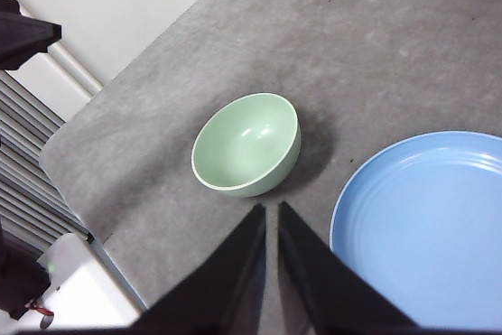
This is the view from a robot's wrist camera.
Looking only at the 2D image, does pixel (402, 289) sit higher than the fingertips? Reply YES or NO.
NO.
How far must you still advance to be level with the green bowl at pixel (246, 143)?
37.8 centimeters.
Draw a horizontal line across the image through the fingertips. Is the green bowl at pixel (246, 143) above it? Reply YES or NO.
YES.
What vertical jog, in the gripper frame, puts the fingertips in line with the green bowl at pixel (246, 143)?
14.9 centimeters down.
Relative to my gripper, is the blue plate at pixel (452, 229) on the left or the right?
Right.
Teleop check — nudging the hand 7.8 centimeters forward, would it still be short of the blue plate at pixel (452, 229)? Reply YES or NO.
YES.
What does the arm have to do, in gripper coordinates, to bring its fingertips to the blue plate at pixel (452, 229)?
15.9 centimeters right, 14.8 centimeters down and 19.3 centimeters forward.
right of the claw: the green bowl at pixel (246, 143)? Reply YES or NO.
NO.
